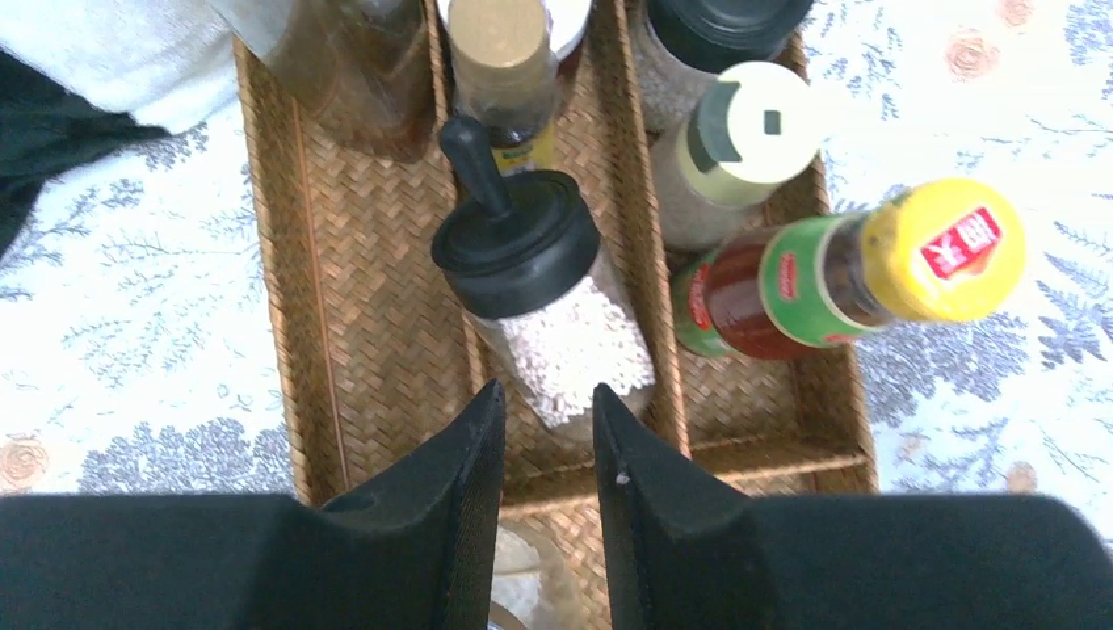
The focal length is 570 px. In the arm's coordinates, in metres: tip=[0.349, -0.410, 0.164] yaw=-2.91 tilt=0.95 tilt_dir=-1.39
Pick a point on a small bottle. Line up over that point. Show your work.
Small bottle: at (809, 282)
Going straight down, the gripper lands at: (536, 380)
Offset right in the image ≈ 0.073 m
Offset up in the image ≈ 0.030 m
Image right, in the arm's axes = (cos(yaw), sin(yaw)) = (cos(-2.91), sin(-2.91)) = (-0.973, -0.230)
Image up, in the arm's axes = (-sin(yaw), cos(yaw)) = (0.230, -0.973)
Move = offset right · image right + offset up · image up = 0.073 · (-0.973, -0.230) + 0.030 · (0.230, -0.973) = (-0.064, -0.046) m
New position = tip + move = (0.349, -0.410) + (-0.064, -0.046) = (0.285, -0.456) m
Distance to move = √((-0.064)² + (-0.046)²) = 0.079 m
Lined up before the move (within 0.02 m)? 0.079 ≥ 0.02, so no
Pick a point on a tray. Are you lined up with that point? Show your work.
Tray: at (383, 361)
Going straight down, the gripper lands at: (536, 380)
Offset right in the image ≈ -0.079 m
Offset up in the image ≈ 0.007 m
Image right, in the arm's axes = (cos(yaw), sin(yaw)) = (cos(-2.91), sin(-2.91)) = (-0.973, -0.230)
Image up, in the arm's axes = (-sin(yaw), cos(yaw)) = (0.230, -0.973)
Move = offset right · image right + offset up · image up = -0.079 · (-0.973, -0.230) + 0.007 · (0.230, -0.973) = (0.078, 0.011) m
New position = tip + move = (0.349, -0.410) + (0.078, 0.011) = (0.427, -0.399) m
Distance to move = √(0.078² + 0.011²) = 0.079 m
Lined up (within 0.02 m)? 0.079 ≥ 0.02, so no
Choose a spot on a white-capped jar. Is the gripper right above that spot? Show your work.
White-capped jar: at (570, 49)
Going straight down, the gripper lands at: (536, 380)
Offset right in the image ≈ 0.011 m
Offset up in the image ≈ 0.134 m
Image right, in the arm's axes = (cos(yaw), sin(yaw)) = (cos(-2.91), sin(-2.91)) = (-0.973, -0.230)
Image up, in the arm's axes = (-sin(yaw), cos(yaw)) = (0.230, -0.973)
Move = offset right · image right + offset up · image up = 0.011 · (-0.973, -0.230) + 0.134 · (0.230, -0.973) = (0.020, -0.133) m
New position = tip + move = (0.349, -0.410) + (0.020, -0.133) = (0.369, -0.543) m
Distance to move = √(0.020² + (-0.133)²) = 0.134 m
Lined up (within 0.02 m)? 0.134 ≥ 0.02, so no
